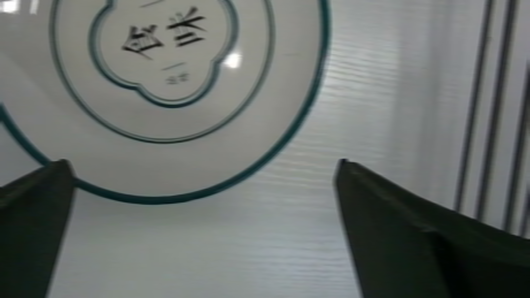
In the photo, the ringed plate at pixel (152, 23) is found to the left of the gripper.
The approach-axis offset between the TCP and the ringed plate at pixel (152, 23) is 4 inches.
